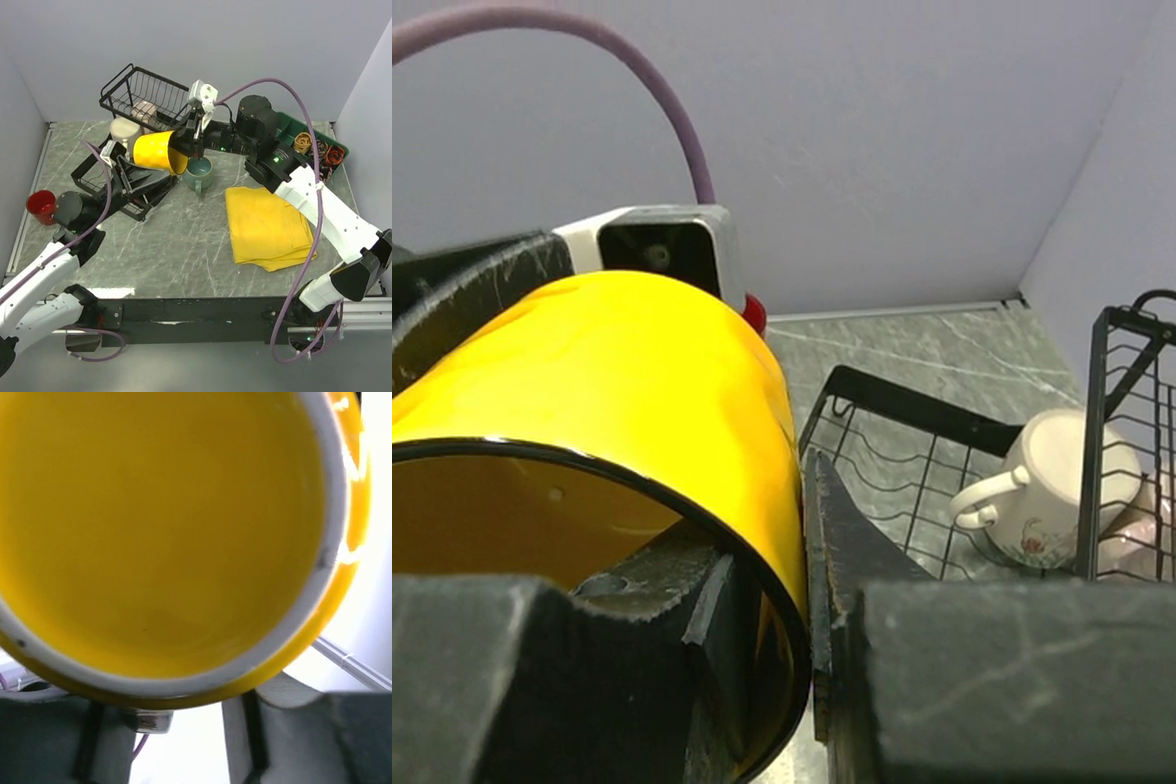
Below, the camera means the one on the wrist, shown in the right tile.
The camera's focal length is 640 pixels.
Is distance camera to the point at 1084,157 smaller than 30 centimeters? Answer: No
Which one is more distant from the lens: the cream floral cup at pixel 1039,482 or the yellow cup at pixel 584,392? Reply in plain English. Answer: Between the cream floral cup at pixel 1039,482 and the yellow cup at pixel 584,392, the greater distance from the camera belongs to the cream floral cup.
Is the point at 609,518 nearer the camera than the point at 856,472 is? Answer: Yes
How far from the yellow cup at pixel 584,392 is the cream floral cup at pixel 1039,482 (cm)? Reply in plain English. Answer: The Euclidean distance from the cream floral cup at pixel 1039,482 to the yellow cup at pixel 584,392 measures 47.8 centimeters.
What's the camera's distance to the point at 450,278 (cm)? Reply in plain English. Answer: The z-distance from the camera to the point at 450,278 is 16.5 centimeters.
Guess how far the point at 874,441 is from the lens. Report lengths in cm. Reply in plain English. Answer: Seen from the camera, the point at 874,441 lies at a depth of 66.2 centimeters.
I'm trying to figure out how much farther back the point at 1019,86 is than the point at 590,258. Any idea (cm)? Reply in plain English. Answer: Along the depth axis, the point at 1019,86 lies beyond the point at 590,258 by 44.7 centimeters.
How far apart are the point at 590,258 and the point at 450,278 in real space, point to point (cm)? Reply in plain English. Answer: Measured in 3D, the distance from the point at 590,258 to the point at 450,278 is 5.2 centimeters.
